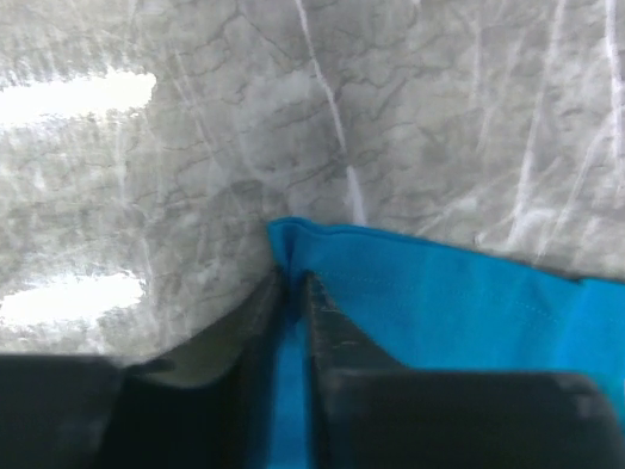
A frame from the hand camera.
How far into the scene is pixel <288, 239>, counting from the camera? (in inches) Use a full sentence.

Along the camera's viewing axis, pixel <288, 239> is 5.9 inches out.

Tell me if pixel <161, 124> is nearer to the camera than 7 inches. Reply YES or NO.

YES

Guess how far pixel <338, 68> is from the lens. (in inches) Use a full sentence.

The estimated depth of pixel <338, 68> from the camera is 5.3 inches.

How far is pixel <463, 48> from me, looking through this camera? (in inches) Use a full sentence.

Pixel <463, 48> appears at a camera distance of 5.6 inches.

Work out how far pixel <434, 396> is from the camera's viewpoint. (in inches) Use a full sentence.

Pixel <434, 396> has a depth from the camera of 1.3 inches.

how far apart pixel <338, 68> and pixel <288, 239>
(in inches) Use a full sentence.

Going straight from pixel <338, 68> to pixel <288, 239> covers 2.1 inches.

